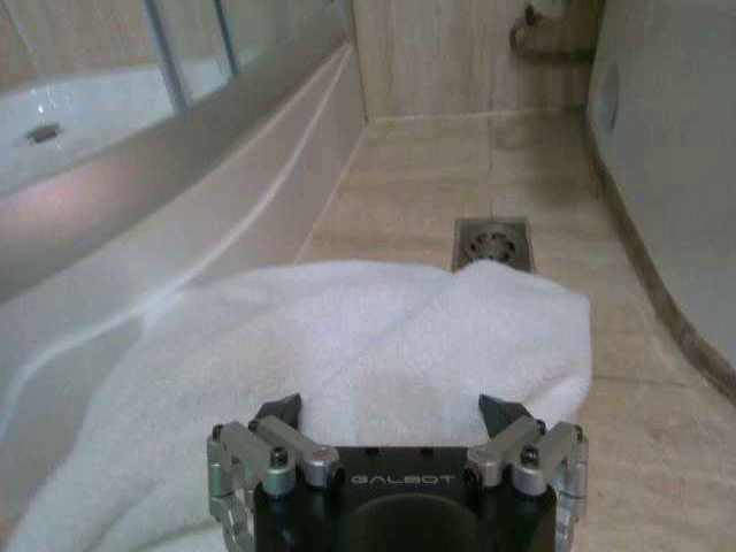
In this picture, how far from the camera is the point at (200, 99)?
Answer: About 0.407 m
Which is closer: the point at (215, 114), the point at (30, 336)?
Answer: The point at (30, 336)
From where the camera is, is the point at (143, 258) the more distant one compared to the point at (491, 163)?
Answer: No
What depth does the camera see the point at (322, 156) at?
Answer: About 0.635 m
